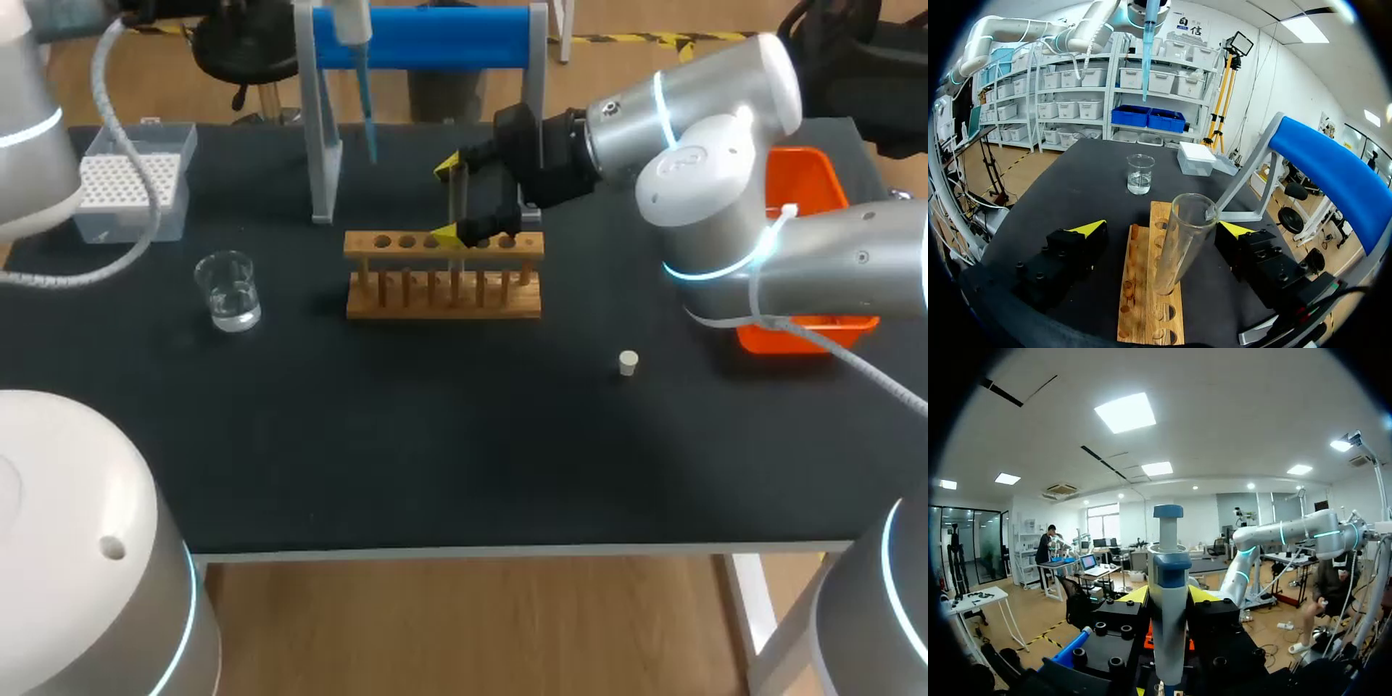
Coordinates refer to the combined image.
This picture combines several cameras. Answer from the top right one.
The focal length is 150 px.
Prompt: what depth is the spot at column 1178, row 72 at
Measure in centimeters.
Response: 139.7 centimeters

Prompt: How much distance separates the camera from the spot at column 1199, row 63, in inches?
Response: 54.2 inches

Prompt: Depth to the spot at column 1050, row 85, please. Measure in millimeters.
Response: 1394 millimeters

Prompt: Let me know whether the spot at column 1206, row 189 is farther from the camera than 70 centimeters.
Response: No

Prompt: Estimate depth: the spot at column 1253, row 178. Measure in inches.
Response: 78.3 inches

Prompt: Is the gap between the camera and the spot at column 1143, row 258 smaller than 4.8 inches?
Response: No

